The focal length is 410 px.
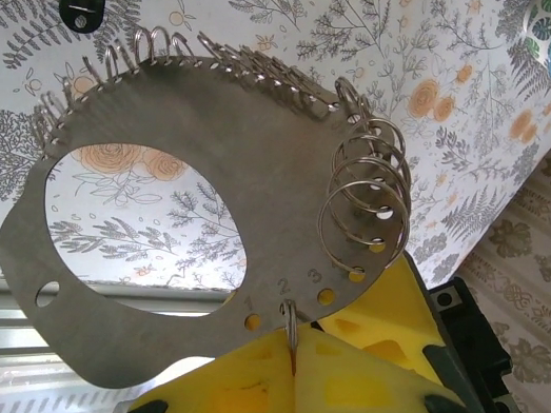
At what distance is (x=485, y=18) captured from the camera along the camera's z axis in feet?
1.248

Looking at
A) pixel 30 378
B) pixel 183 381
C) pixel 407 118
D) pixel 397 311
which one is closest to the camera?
pixel 183 381

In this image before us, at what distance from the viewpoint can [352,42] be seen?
319mm

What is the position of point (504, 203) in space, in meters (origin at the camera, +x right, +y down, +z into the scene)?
(0.363, -0.004, 0.639)

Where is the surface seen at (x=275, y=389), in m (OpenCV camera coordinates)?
(0.000, 0.030, 0.068)

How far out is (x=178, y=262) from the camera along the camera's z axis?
35.5cm

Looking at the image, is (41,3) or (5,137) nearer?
(41,3)

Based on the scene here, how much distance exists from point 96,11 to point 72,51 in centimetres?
2.6

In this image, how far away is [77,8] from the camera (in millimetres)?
213

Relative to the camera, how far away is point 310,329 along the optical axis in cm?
8.8

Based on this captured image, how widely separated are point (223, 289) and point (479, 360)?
287mm

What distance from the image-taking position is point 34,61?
220 mm

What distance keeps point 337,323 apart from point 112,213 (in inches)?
8.80

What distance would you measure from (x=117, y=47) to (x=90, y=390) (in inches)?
12.40

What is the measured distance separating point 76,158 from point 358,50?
0.737 ft

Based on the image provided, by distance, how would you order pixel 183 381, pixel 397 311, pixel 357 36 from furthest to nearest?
pixel 357 36 > pixel 397 311 > pixel 183 381

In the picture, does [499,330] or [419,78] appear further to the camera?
[499,330]

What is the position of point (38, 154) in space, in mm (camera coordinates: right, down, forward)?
(-142, -31, 247)

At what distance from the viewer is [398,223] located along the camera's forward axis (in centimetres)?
12.2

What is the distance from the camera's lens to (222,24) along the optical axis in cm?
26.0

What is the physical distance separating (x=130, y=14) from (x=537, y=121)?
542 millimetres

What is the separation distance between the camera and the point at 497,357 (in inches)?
5.81

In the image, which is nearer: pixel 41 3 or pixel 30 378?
pixel 41 3
